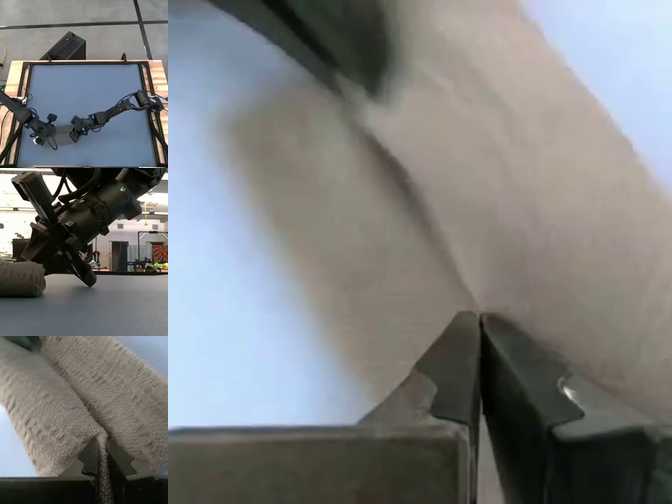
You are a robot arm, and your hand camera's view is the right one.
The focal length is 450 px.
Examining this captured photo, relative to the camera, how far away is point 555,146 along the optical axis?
0.120 meters

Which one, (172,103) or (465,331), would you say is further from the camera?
(172,103)

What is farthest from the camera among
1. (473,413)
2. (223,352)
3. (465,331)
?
(223,352)

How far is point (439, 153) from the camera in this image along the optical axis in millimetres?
125

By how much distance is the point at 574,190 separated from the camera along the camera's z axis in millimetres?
117

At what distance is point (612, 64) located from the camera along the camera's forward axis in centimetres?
16.5

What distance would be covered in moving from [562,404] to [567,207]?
0.066m

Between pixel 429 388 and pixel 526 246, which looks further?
pixel 526 246

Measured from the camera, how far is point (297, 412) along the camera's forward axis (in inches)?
5.78

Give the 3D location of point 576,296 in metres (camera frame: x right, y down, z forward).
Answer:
(0.040, 0.011, 0.115)

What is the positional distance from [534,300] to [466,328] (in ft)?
0.101

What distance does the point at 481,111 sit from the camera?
120 millimetres

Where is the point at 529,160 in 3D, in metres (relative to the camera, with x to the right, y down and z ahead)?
(0.029, -0.024, 0.118)

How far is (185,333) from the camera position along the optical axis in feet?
0.507

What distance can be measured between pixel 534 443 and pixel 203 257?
0.439 feet

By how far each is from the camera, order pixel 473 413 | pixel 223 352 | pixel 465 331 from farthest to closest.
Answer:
pixel 223 352, pixel 465 331, pixel 473 413

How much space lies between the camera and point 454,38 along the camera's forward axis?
124 mm

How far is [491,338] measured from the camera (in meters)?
0.089

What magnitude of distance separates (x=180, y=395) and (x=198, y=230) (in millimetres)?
56

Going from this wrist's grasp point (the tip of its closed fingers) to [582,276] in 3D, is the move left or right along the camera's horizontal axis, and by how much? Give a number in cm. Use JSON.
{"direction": "right", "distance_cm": 2.8}

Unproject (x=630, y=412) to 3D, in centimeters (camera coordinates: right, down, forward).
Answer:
(2.9, 2.2, 6.1)

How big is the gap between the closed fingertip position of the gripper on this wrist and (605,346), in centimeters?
3.4

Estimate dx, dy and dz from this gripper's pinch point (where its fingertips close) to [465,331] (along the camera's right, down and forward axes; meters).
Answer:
(-0.004, -0.004, -0.016)

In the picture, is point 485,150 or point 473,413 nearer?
point 473,413

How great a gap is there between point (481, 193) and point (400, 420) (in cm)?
7.5

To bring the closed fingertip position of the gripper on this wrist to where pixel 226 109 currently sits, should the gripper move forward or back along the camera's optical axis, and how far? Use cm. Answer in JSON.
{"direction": "forward", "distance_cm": 5.4}
